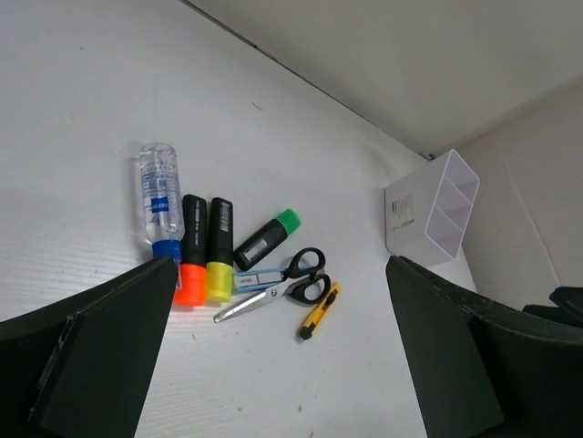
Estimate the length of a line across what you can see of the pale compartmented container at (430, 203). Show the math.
Actual size ~ 14.6 cm
Opposite edges: (385, 191), (468, 217)
Size in the image = sqrt((468 - 385)**2 + (217 - 191)**2) = 87 px
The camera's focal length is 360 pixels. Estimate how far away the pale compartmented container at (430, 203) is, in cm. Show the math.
Depth = focal length * actual size / size in the image = 360 * 14.6 / 87 = 60.4 cm
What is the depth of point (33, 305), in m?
0.230
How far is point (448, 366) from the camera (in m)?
0.093
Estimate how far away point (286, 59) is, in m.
0.598
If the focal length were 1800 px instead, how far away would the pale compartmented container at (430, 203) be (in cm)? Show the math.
Depth = focal length * actual size / size in the image = 1800 * 14.6 / 87 = 302.1 cm
